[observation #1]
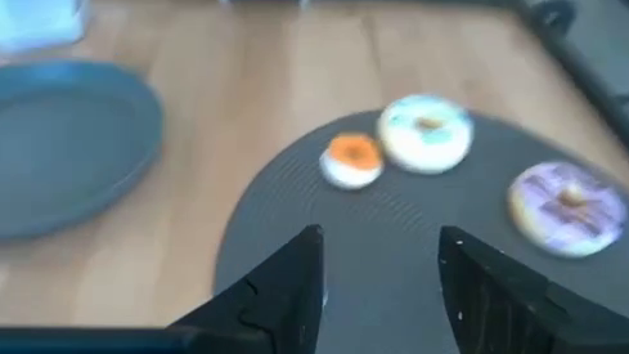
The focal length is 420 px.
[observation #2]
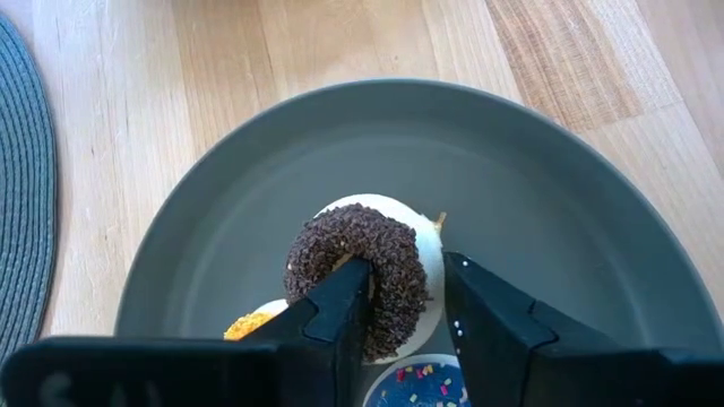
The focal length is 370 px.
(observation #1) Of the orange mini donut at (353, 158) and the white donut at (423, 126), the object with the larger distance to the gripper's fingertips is the white donut.
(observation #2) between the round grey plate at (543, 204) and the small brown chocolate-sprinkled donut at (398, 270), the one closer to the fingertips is the small brown chocolate-sprinkled donut.
